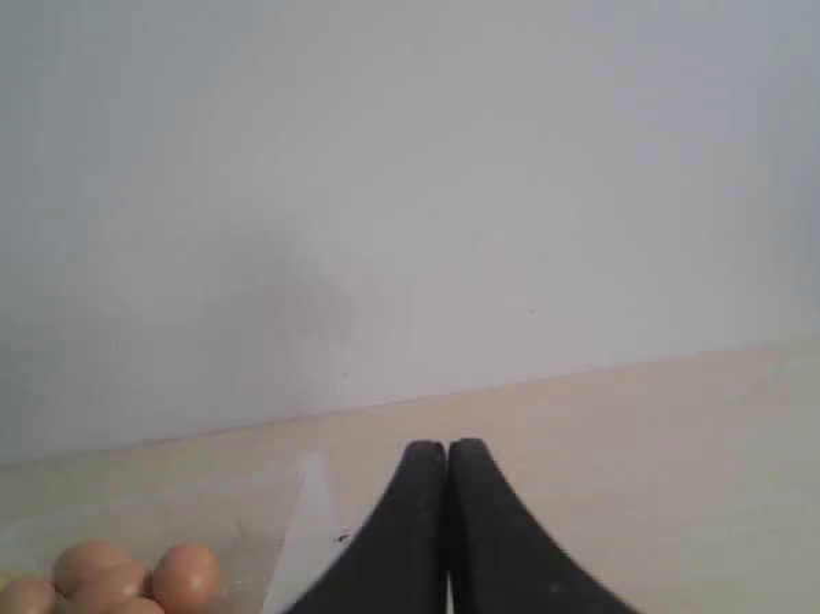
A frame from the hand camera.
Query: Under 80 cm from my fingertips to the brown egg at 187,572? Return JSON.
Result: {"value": true}
